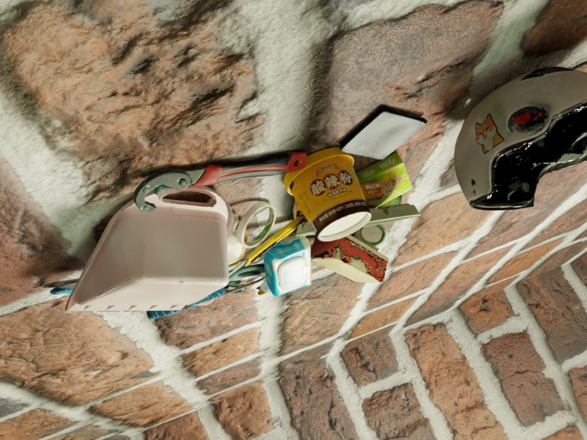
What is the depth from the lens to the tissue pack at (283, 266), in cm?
126.0
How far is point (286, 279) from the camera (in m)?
1.396
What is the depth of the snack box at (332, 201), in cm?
110.7
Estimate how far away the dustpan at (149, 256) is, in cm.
98.4
